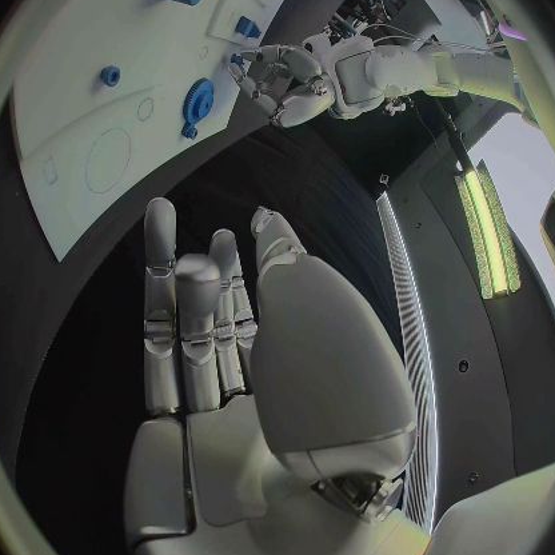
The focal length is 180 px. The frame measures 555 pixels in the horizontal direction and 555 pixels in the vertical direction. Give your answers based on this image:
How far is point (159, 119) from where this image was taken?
17.0 centimetres

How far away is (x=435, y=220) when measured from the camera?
1677mm

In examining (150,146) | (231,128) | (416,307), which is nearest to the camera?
(150,146)

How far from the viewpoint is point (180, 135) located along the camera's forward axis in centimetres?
23.4

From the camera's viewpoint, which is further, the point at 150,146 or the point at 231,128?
the point at 231,128

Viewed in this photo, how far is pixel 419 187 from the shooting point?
2083 mm

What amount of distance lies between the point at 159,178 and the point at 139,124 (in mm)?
132

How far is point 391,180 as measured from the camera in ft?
9.074

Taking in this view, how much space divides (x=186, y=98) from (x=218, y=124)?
0.518 ft

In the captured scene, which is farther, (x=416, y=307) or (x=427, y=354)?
(x=416, y=307)

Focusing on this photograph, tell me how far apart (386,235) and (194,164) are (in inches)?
112.83

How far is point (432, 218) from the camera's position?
1.728 metres

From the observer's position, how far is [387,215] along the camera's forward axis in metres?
2.609

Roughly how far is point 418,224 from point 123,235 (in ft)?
9.161

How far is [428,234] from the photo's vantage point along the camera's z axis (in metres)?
1.733

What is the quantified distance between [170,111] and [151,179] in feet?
0.346

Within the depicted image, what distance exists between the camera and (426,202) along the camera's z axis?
1897mm

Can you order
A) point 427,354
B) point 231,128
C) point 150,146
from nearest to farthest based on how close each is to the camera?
1. point 150,146
2. point 231,128
3. point 427,354

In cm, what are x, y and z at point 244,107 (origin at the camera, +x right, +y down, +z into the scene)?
(-9.1, -38.3, 41.6)

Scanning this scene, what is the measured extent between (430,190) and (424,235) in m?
0.641

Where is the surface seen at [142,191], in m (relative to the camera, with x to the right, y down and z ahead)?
(-0.221, -0.115, 0.233)

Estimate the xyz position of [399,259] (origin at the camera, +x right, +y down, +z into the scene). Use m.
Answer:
(1.635, -0.206, 2.078)
